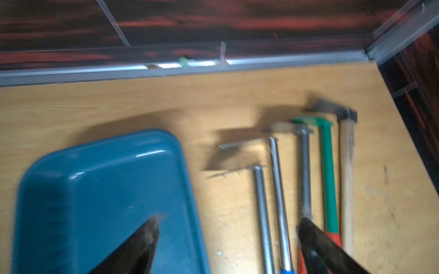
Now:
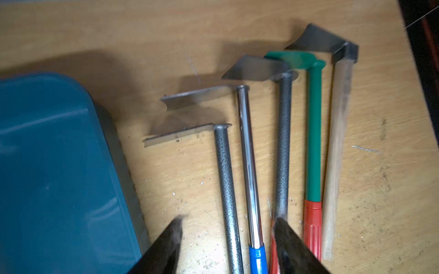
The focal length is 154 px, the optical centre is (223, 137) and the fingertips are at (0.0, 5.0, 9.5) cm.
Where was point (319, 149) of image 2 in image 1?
[333, 188]
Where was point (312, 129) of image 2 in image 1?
[327, 172]
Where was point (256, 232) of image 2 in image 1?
[287, 256]
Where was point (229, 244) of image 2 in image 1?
[265, 266]
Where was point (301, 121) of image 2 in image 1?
[317, 165]
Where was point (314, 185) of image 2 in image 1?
[332, 218]
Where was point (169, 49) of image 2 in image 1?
[220, 110]
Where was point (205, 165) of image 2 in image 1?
[244, 196]
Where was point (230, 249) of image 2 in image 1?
[265, 270]
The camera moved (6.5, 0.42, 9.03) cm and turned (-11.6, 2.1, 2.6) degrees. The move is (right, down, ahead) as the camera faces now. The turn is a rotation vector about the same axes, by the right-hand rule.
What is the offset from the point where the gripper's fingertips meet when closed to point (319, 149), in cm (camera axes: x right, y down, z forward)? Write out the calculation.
In image 1: (333, 188)
Lens distortion: small
Without the rotation = (333, 188) rotated by (11.6, -2.1, -2.6) degrees = (322, 150)
Disparity in x = 322 - 319 = 3 px, too small to triangulate
Estimated depth ≈ 25.7 cm
Right of the camera ≈ 16.0 cm
Down from the camera ≈ 1.8 cm
Offset = (right, down, depth) - fingertips = (16.0, 1.8, 25.7) - (0.0, 5.0, 9.5) = (16.0, -3.2, 16.2) cm
Between the fingers? no
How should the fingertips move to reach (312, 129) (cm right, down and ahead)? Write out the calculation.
In image 1: (327, 172)
Lens distortion: small
Without the rotation = (327, 172) rotated by (11.6, -2.1, -2.6) degrees = (318, 135)
Disparity in x = 318 - 312 = 6 px, too small to triangulate
Estimated depth ≈ 25.7 cm
Right of the camera = (x - centre x) · depth / focal length = (312 - 223) · 25.7 / 154 = 14.9 cm
Down from the camera = (y - centre y) · depth / focal length = (129 - 137) · 25.7 / 154 = -1.3 cm
Offset = (right, down, depth) - fingertips = (14.9, -1.3, 25.7) - (0.0, 5.0, 9.5) = (14.9, -6.3, 16.2) cm
Between the fingers? no
